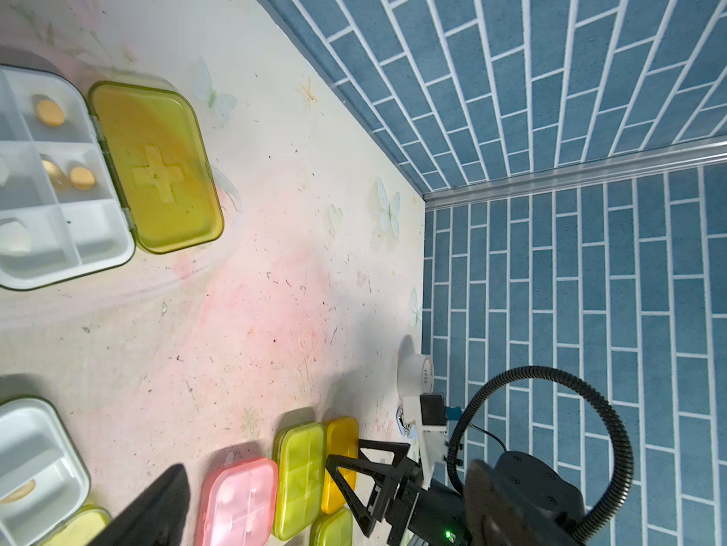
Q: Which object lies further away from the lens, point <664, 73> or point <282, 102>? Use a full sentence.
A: Looking at point <664, 73> and point <282, 102>, the one further back is point <664, 73>.
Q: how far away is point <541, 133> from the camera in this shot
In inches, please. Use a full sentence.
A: Point <541, 133> lies at roughly 22.9 inches from the camera.
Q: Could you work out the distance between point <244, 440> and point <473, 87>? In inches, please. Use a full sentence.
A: The actual distance between point <244, 440> and point <473, 87> is close to 20.1 inches.
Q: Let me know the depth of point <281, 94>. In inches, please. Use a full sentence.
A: From where the picture was taken, point <281, 94> is about 12.7 inches away.
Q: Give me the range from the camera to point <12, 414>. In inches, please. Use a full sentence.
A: The depth at point <12, 414> is 4.9 inches.
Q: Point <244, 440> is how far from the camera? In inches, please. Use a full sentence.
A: Point <244, 440> sits 10.3 inches from the camera.
